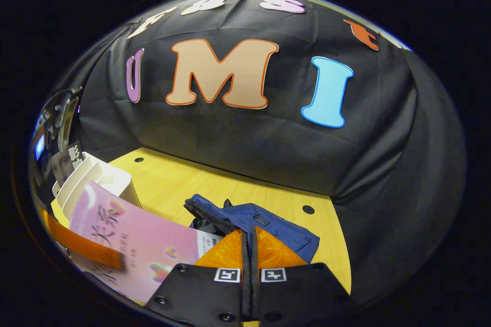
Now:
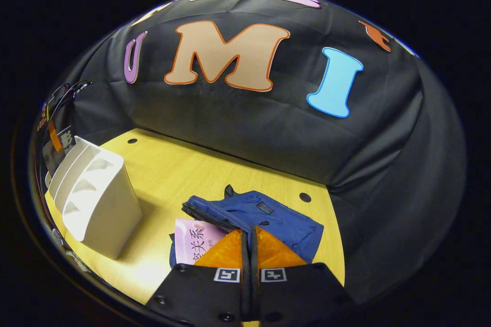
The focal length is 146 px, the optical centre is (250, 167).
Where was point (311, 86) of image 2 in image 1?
[304, 99]
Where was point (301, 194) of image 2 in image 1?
[304, 207]
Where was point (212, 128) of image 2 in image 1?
[214, 146]
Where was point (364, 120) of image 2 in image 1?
[360, 127]
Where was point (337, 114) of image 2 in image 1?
[333, 124]
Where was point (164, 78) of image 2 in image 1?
[165, 99]
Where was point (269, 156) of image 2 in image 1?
[270, 171]
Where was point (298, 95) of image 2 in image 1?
[292, 109]
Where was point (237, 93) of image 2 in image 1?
[234, 112]
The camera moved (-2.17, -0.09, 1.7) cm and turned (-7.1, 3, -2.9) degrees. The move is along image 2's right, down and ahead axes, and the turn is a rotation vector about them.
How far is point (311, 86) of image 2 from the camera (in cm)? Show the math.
In image 1: (304, 99)
Lens distortion: too large to triangulate
Estimated depth: about 35.2 cm
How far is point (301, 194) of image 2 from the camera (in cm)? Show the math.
In image 1: (304, 207)
Lens distortion: too large to triangulate
Estimated depth: about 54.2 cm
